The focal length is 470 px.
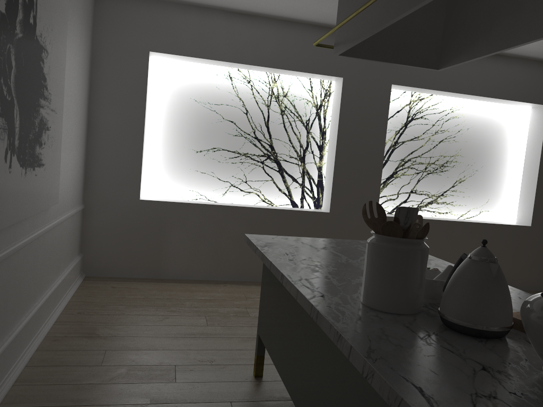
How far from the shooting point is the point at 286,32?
420cm

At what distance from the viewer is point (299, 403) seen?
1665 mm

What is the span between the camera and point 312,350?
5.15 ft

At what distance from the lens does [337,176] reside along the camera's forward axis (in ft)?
14.6

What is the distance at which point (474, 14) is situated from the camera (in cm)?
149

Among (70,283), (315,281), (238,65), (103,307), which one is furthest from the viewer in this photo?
(238,65)

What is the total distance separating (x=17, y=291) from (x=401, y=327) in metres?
1.91

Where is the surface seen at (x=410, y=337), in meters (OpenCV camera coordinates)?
(0.33, 0.32, 1.11)

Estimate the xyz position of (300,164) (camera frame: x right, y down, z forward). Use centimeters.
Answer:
(30, -40, 477)

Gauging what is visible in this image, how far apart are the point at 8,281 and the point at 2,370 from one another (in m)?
0.39

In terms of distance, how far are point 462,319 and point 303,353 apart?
67cm

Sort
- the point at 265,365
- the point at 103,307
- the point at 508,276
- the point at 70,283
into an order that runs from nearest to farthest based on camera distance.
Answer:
1. the point at 265,365
2. the point at 103,307
3. the point at 70,283
4. the point at 508,276

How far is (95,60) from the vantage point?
12.7 feet

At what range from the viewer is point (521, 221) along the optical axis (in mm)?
5092

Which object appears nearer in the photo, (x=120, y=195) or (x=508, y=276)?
(x=120, y=195)

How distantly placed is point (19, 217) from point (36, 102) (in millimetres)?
560

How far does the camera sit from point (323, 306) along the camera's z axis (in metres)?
1.30

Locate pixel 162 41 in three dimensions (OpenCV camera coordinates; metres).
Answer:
(-0.92, -1.37, 3.98)

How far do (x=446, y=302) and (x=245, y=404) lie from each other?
129 cm

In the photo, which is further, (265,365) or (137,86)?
(137,86)

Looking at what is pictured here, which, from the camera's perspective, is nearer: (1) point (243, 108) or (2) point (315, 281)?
(2) point (315, 281)

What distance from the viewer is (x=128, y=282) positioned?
394cm

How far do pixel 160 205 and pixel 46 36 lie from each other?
1.98m
